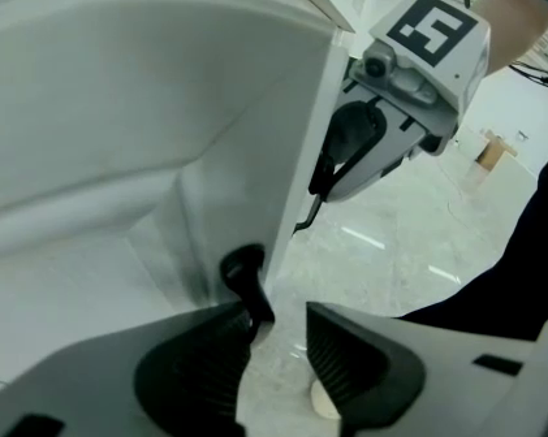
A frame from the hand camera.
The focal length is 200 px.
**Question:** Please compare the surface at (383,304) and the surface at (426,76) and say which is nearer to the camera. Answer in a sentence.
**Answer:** Between the surface at (426,76) and the surface at (383,304), the nearer to the camera turns out to be the surface at (426,76).

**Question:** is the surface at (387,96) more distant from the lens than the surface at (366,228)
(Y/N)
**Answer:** N

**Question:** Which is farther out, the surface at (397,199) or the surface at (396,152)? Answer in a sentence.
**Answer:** Out of the surface at (397,199) and the surface at (396,152), the one further from the camera is the surface at (397,199).

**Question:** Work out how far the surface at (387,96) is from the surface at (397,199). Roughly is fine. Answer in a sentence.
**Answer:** Going straight from the surface at (387,96) to the surface at (397,199) covers 122 cm.

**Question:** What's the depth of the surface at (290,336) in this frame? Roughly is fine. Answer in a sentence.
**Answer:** The distance from the camera to the surface at (290,336) is 58 cm.

